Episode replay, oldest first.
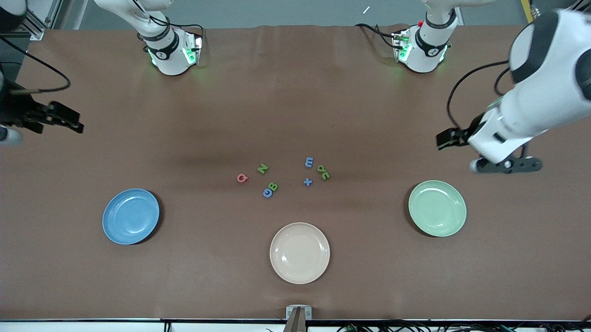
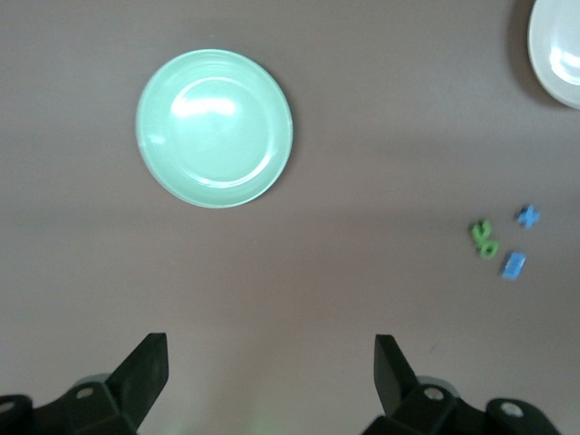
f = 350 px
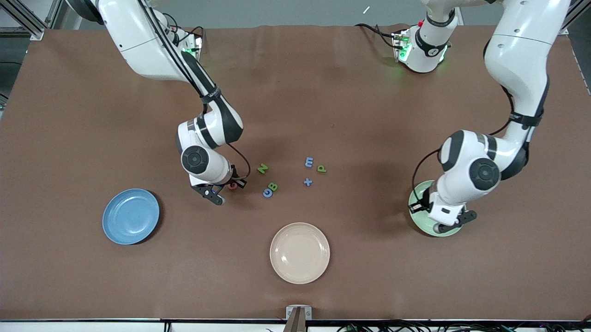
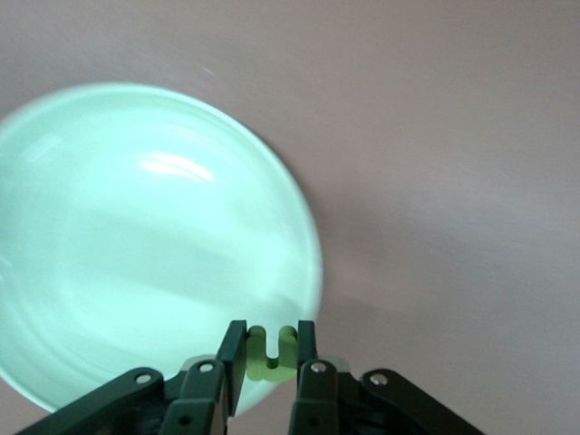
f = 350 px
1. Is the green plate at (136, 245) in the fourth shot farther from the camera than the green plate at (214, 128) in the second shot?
no
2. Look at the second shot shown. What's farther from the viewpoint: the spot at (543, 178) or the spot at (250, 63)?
spot at (543, 178)
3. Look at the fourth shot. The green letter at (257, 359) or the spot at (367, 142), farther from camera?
spot at (367, 142)
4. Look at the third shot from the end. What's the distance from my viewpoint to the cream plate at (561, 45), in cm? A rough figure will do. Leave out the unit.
44
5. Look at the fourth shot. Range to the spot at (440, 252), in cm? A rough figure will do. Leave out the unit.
22
